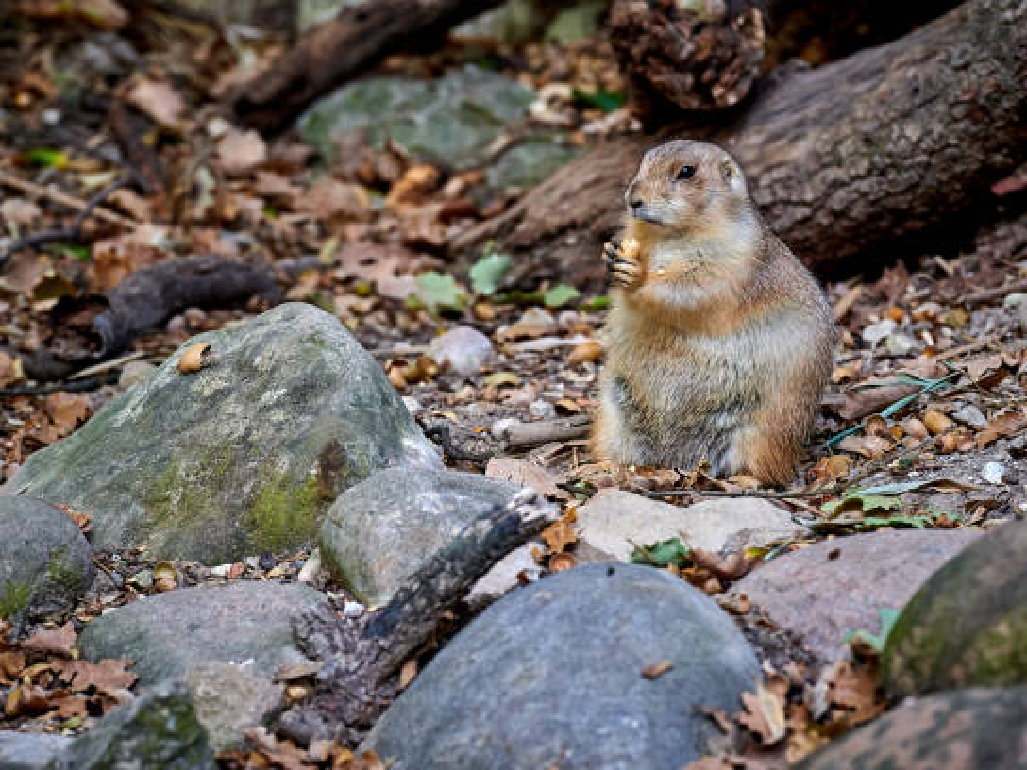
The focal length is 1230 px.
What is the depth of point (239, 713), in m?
3.85
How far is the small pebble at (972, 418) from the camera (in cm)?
572.7
